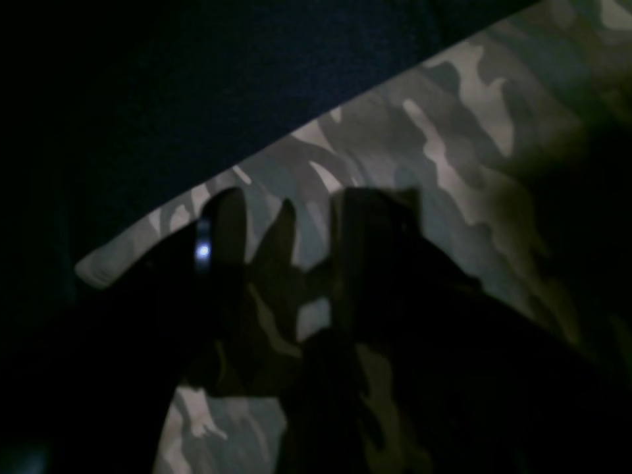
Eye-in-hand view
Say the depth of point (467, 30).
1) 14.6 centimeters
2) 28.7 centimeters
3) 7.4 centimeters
1
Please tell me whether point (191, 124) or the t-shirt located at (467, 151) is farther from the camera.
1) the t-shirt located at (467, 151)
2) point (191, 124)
2
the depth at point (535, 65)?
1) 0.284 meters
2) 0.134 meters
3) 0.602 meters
2
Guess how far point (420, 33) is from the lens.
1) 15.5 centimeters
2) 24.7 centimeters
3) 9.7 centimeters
1
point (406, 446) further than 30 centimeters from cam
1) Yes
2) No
2
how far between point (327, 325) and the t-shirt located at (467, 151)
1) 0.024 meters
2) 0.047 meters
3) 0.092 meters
3
